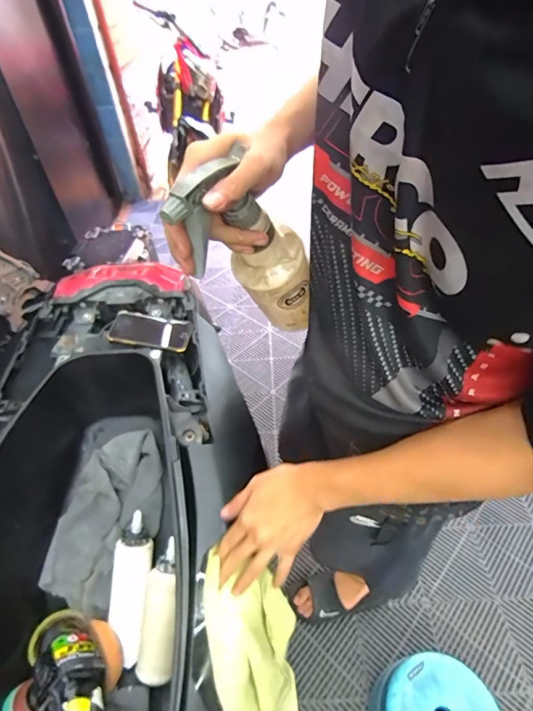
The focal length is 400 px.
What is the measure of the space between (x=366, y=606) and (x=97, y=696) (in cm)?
78.1

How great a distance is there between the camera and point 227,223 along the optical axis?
14.58 inches

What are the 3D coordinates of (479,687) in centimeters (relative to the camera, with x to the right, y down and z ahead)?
(45.2, 70.6, 85.1)

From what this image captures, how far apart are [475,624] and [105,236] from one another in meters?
2.234

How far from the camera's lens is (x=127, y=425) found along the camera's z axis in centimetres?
73.9

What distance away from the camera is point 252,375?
1795 mm

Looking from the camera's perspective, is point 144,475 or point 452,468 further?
point 144,475

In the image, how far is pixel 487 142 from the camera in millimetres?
202

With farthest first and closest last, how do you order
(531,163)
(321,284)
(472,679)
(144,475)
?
(472,679), (144,475), (321,284), (531,163)

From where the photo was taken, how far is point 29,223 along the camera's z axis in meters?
1.732

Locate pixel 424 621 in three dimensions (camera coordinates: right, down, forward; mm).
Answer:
(431, 723, 1088)

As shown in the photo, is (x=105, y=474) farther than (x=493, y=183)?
Yes

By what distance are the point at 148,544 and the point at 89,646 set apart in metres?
0.152

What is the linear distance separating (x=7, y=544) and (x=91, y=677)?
25.3 centimetres

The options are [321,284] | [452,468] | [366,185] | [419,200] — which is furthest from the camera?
[321,284]

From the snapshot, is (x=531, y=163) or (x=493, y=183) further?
(x=493, y=183)

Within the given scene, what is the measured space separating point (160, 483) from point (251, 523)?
27.0cm

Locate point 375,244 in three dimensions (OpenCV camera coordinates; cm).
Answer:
(8.8, -8.9, 32.1)

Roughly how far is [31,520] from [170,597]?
0.279 m

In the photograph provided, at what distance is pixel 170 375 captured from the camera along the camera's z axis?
0.694 meters

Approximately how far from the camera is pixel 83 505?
673mm

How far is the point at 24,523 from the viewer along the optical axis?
676 millimetres

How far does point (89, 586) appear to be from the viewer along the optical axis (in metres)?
0.653
